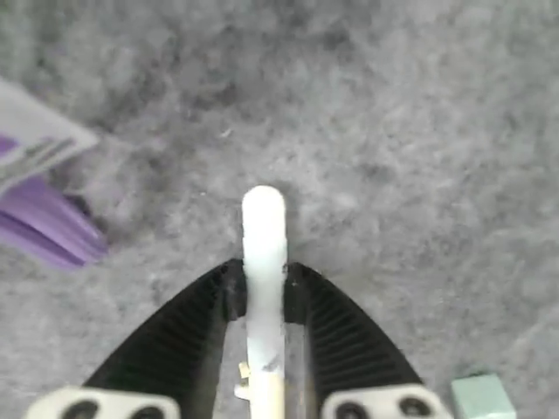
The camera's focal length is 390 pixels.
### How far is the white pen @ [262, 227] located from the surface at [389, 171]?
43mm

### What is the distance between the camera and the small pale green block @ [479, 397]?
154mm

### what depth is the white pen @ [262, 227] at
123mm

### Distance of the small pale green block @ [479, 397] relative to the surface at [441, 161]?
100mm

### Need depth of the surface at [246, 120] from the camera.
114mm

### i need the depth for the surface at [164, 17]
102mm

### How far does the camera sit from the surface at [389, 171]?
119mm

